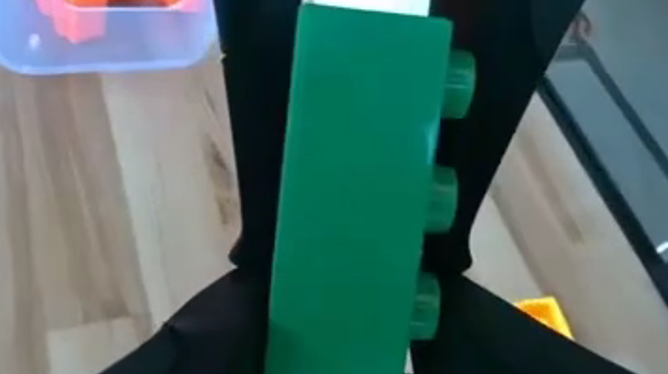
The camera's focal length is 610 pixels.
Between the point at (x=159, y=200) and the point at (x=42, y=316), the one closer to the camera is the point at (x=42, y=316).
The direct distance between the point at (x=149, y=42) and the point at (x=563, y=8) works out to 25 centimeters.
Seen from the camera, the point at (x=631, y=46) lies at a depth of 230 centimeters.
Measured from the camera, the farther of the point at (x=563, y=8) and the point at (x=200, y=275) is the point at (x=200, y=275).
